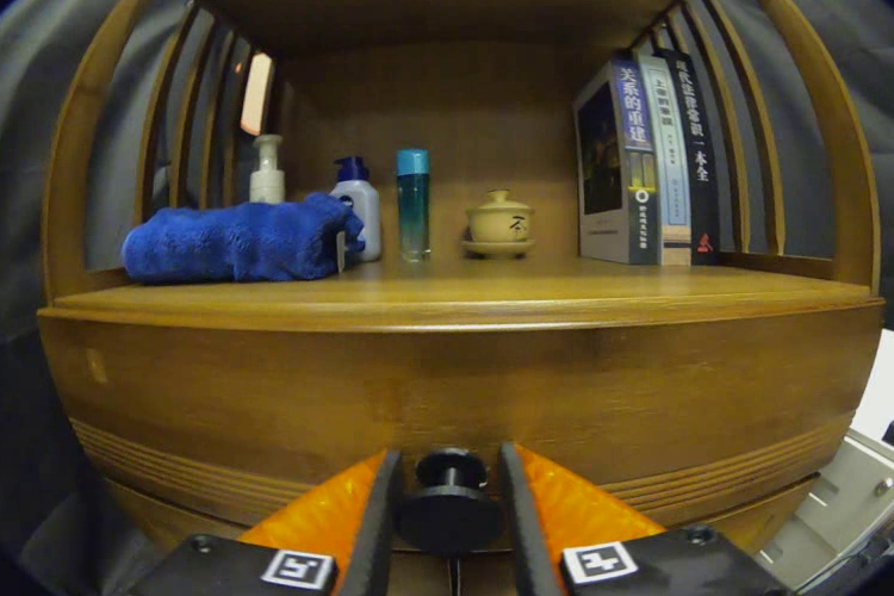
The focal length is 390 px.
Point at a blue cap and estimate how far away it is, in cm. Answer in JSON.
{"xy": [352, 168], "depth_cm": 45.0}
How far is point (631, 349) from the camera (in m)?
0.14
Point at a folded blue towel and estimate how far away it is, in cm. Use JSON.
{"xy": [237, 241], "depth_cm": 23.7}
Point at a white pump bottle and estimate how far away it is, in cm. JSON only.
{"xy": [266, 168], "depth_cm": 43.7}
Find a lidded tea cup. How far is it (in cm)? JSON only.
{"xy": [500, 221], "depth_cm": 43.5}
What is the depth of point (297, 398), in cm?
15.1
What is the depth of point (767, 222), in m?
0.24
